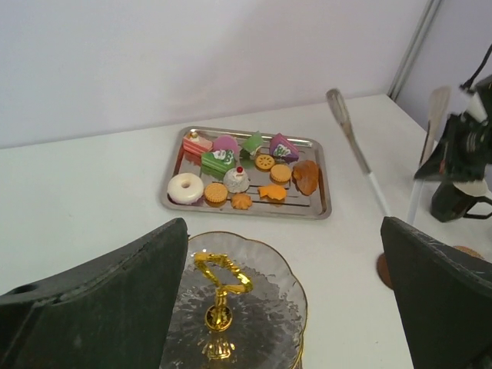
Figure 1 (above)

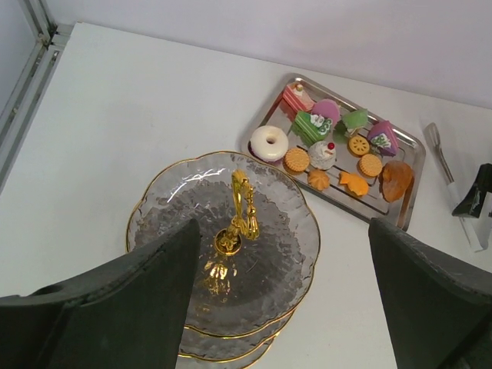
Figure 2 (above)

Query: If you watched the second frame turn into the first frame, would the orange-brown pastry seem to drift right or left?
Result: Left
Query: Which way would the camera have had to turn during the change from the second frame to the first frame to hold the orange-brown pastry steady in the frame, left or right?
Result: Left
